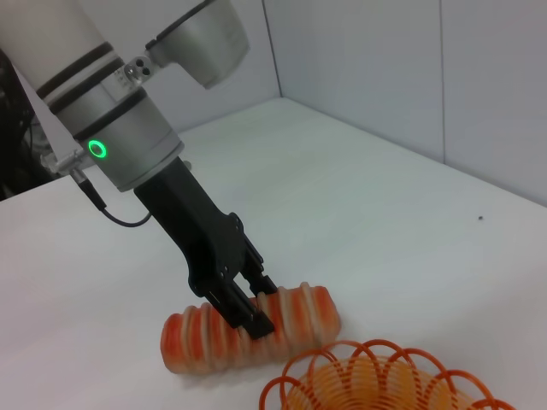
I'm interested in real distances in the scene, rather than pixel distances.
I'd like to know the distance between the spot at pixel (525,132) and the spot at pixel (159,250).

42.7 cm.

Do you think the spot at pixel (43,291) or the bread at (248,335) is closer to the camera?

The bread at (248,335).

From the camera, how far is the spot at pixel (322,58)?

82.3 cm.

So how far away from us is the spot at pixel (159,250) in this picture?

63.3 cm.

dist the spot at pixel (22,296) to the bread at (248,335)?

33.7 cm.

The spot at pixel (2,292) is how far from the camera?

63.2 cm.

